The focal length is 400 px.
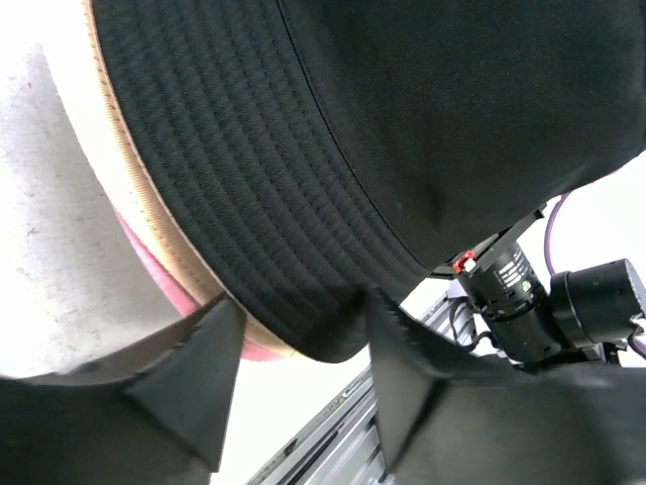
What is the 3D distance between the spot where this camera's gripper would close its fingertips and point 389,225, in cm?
4.0

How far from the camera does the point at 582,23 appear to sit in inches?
4.09

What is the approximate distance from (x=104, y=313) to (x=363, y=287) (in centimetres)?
15.3

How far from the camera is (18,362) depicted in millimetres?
182

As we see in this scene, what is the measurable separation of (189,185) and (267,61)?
4.6 centimetres

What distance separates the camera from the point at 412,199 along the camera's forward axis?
15.0cm

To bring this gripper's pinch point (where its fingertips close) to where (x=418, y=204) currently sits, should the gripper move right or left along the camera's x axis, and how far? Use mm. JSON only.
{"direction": "right", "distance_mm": 42}

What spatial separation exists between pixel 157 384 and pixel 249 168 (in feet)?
0.248

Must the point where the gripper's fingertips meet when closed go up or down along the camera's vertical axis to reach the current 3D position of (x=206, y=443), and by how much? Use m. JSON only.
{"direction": "down", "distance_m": 0.029}

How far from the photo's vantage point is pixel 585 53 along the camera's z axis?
10.7cm

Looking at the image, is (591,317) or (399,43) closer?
(399,43)

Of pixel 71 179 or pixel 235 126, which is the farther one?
pixel 71 179

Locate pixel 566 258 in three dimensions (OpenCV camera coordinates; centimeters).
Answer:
(42.2, 1.9, 67.5)

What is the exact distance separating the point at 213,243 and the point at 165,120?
3.9 cm

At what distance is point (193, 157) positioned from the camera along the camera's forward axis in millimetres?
119

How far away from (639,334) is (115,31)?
357 mm

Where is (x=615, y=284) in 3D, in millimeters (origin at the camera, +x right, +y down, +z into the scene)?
(210, 27, 280)

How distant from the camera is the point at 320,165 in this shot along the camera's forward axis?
135 millimetres

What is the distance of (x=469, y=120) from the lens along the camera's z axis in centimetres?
12.7

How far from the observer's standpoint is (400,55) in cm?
12.2

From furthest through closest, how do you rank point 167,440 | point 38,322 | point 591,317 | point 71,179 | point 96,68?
point 591,317
point 71,179
point 38,322
point 96,68
point 167,440

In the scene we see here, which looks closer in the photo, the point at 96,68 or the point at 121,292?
the point at 96,68

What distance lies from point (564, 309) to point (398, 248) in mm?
219

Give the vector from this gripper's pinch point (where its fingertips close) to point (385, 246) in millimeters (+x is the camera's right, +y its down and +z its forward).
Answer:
(30, -18, 4)

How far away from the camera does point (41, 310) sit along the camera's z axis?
7.61 inches

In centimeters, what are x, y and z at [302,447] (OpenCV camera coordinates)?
(-1.5, 16.6, 32.8)

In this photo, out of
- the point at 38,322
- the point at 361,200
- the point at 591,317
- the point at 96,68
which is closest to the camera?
the point at 96,68
